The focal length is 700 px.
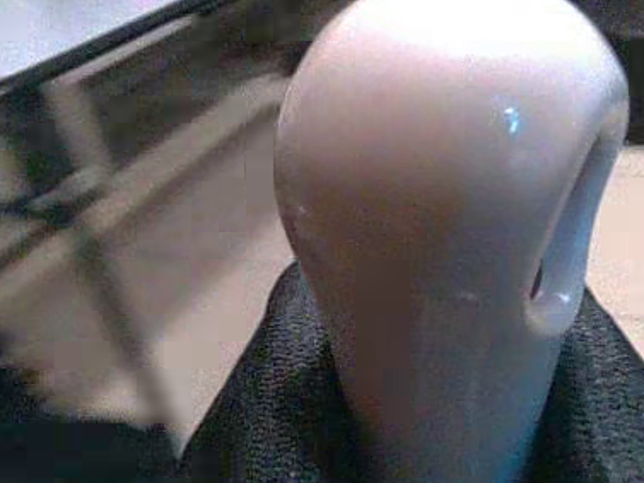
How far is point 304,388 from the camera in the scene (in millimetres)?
62

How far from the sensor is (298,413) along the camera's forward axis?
0.061m

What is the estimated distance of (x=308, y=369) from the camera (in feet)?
0.208

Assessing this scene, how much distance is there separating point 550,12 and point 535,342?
30 mm

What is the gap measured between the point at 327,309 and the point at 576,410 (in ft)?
0.089

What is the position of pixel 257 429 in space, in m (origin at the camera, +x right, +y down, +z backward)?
(-0.006, 0.017, -0.064)

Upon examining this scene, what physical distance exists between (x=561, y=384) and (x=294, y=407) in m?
0.026

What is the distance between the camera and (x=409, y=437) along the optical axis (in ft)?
0.202

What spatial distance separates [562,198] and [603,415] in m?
0.022

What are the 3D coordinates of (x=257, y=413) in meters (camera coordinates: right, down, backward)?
(-0.006, 0.016, -0.065)

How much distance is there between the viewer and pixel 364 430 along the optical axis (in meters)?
0.061

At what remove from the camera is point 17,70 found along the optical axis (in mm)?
844

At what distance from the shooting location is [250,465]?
0.062 m

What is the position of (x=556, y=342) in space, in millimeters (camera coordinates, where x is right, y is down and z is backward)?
(21, 9, -61)

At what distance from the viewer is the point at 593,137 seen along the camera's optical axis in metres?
0.062

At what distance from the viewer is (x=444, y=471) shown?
0.212 ft
